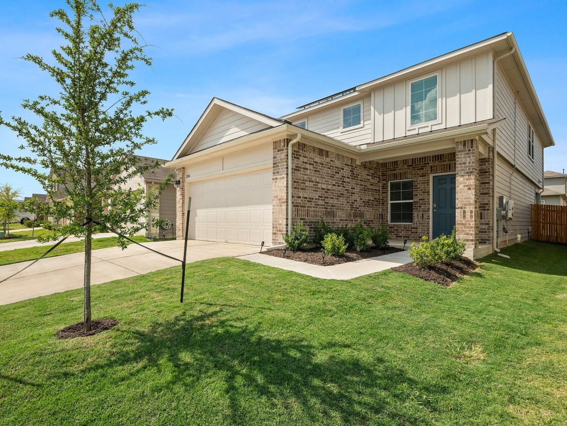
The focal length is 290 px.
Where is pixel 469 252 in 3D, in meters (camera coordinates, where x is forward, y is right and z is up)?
(7.72, 4.98, -1.05)

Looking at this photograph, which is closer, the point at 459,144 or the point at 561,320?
the point at 561,320

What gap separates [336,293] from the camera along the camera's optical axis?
469 cm

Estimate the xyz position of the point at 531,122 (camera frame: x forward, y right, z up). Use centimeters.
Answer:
(1452, 1249, 454)

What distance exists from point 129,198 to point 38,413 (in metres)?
2.21

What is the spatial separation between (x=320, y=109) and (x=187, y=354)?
12.1 metres

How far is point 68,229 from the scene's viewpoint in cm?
318

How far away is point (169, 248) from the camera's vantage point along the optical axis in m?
9.55

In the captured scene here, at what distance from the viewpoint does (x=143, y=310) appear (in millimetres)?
4082

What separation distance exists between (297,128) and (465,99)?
18.5ft

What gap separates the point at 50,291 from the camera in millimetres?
5262

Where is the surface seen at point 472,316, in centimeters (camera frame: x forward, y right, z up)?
(416, 272, -149)

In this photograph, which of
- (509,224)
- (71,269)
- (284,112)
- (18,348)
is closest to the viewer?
(18,348)

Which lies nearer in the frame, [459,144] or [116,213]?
[116,213]

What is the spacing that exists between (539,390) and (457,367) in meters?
0.62

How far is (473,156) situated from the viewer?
309 inches

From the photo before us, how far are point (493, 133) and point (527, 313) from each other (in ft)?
20.9

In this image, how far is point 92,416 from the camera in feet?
7.22

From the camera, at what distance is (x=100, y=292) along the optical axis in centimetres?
499

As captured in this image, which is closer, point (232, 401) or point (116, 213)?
point (232, 401)

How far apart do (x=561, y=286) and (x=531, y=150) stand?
12051 mm

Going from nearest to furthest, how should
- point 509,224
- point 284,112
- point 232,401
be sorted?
point 232,401 < point 509,224 < point 284,112

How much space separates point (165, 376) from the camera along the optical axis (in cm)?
262
